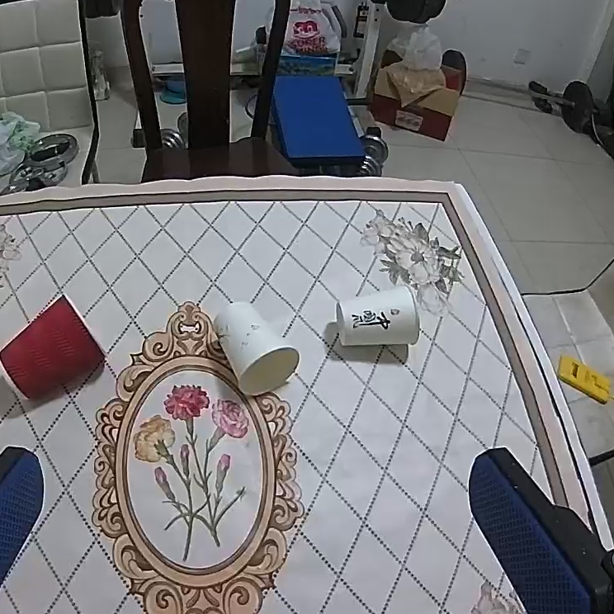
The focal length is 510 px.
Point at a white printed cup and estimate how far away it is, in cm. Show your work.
Location: (262, 361)
Endpoints: (239, 302), (276, 388)
Span in the image = √((276 - 239)² + (388 - 302)²) = 94 px
Actual span ≈ 10.5 cm
Depth = focal length × actual span / span in the image = 510 × 10.5 / 94 = 57.0 cm
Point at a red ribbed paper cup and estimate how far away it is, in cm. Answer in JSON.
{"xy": [55, 350], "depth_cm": 51.3}
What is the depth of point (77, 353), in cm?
52.3
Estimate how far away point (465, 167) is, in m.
2.059
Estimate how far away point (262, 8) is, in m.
2.009
